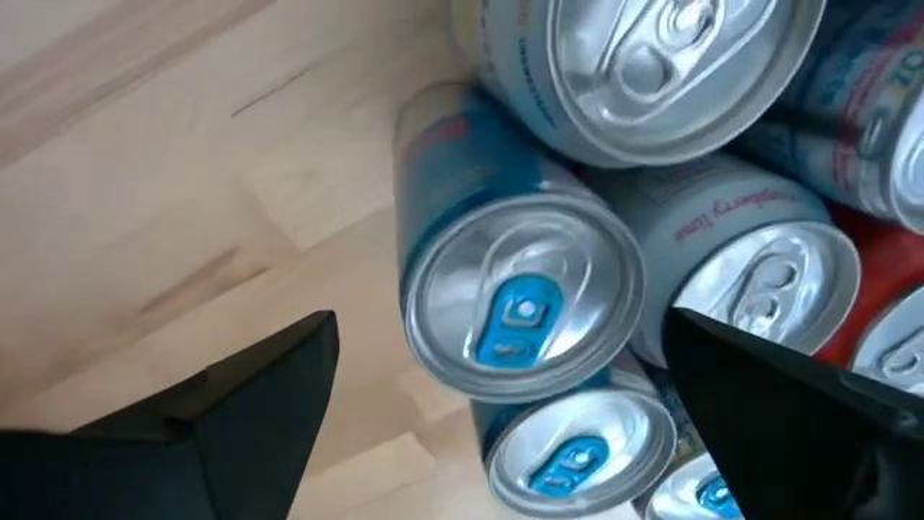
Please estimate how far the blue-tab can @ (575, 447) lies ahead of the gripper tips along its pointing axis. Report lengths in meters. Around 0.006 meters forward.
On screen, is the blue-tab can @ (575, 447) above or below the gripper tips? The blue-tab can @ (575, 447) appears below the gripper tips in the camera image.
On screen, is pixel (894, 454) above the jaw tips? No.
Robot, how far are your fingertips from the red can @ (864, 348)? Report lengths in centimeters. About 11.7 centimeters.
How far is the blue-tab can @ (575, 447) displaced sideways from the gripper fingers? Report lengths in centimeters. Roughly 2.2 centimeters to the right for the blue-tab can @ (575, 447).
